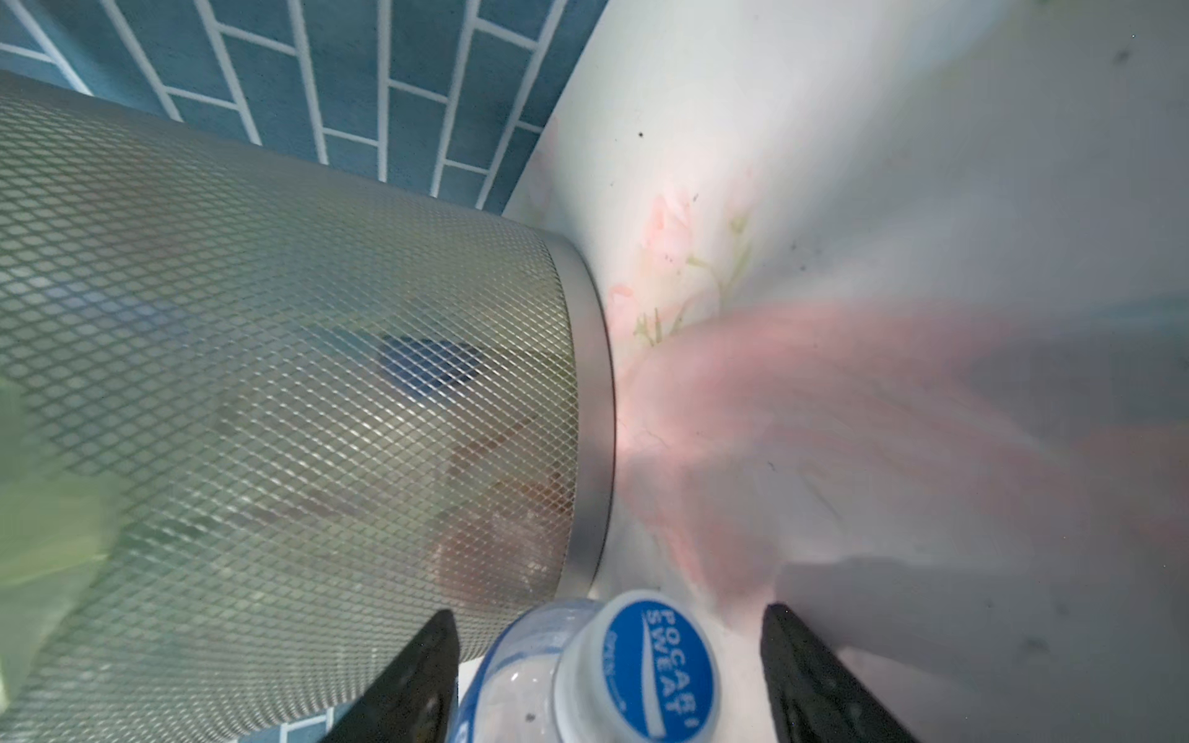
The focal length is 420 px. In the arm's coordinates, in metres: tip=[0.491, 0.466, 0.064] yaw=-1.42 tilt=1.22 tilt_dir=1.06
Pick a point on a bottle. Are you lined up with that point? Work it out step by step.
Bottle: at (592, 672)
Going straight down, the gripper lands at: (731, 603)
Error right in the picture ≈ 0.013 m, ignoring height (the point only appears left of the landing spot because of the viewpoint)
Error up in the picture ≈ -0.003 m
Picture right, in the arm's axes = (cos(yaw), sin(yaw)) = (cos(-1.42), sin(-1.42)) = (0.150, -0.989)
Picture up, in the arm's axes = (-sin(yaw), cos(yaw)) = (0.989, 0.150)
Move = error right × picture right + error up × picture up = 0.013 × (0.150, -0.989) + (-0.003) × (0.989, 0.150) = (-0.001, -0.013) m
New position = tip + move = (0.491, 0.466) + (-0.001, -0.013) = (0.490, 0.453) m
Length of the move = √((-0.001)² + (-0.013)²) = 0.013 m
Lined up (within 0.02 m)? 0.013 < 0.02, so yes
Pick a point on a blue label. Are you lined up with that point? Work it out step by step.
Blue label: at (658, 672)
Going straight down, the gripper lands at: (731, 603)
Error right in the picture ≈ 0.019 m, ignoring height (the point only appears left of the landing spot because of the viewpoint)
Error up in the picture ≈ -0.002 m
Picture right, in the arm's axes = (cos(yaw), sin(yaw)) = (cos(-1.42), sin(-1.42)) = (0.150, -0.989)
Picture up, in the arm's axes = (-sin(yaw), cos(yaw)) = (0.989, 0.150)
Move = error right × picture right + error up × picture up = 0.019 × (0.150, -0.989) + (-0.002) × (0.989, 0.150) = (0.001, -0.019) m
New position = tip + move = (0.491, 0.466) + (0.001, -0.019) = (0.492, 0.447) m
Length of the move = √(0.001² + (-0.019)²) = 0.019 m
Lined up (within 0.02 m)? 0.019 < 0.02, so yes
